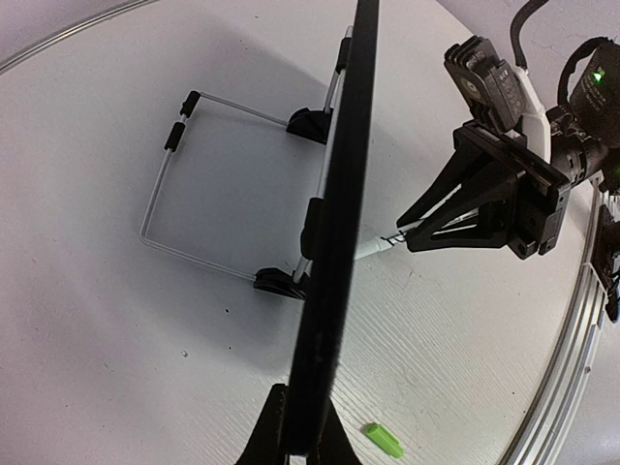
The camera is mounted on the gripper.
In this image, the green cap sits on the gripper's right.
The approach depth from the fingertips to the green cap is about 0.077 metres.
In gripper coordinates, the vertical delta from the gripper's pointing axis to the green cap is 0.169 metres down.
